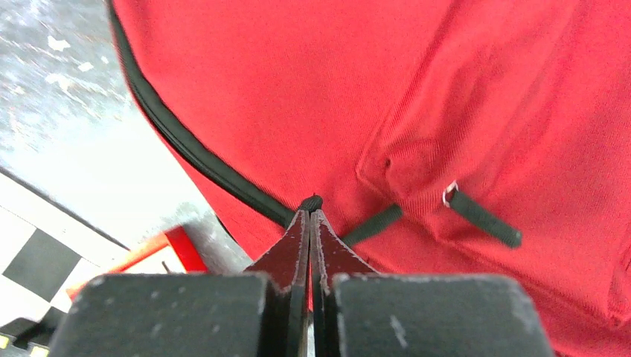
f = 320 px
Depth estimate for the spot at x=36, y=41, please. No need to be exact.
8 in
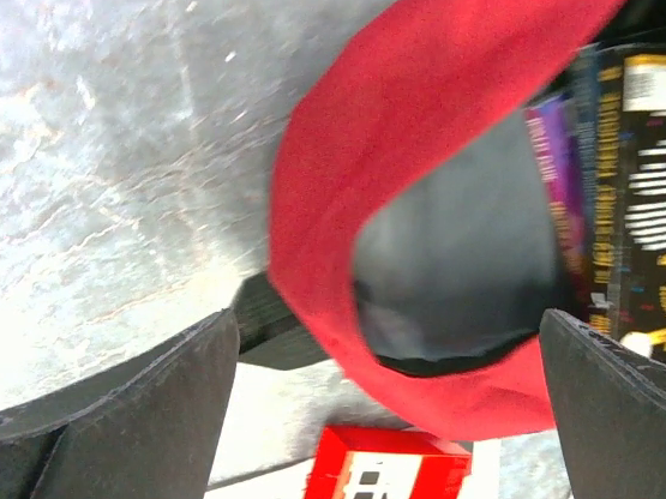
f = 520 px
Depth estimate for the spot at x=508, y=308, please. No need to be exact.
13 in
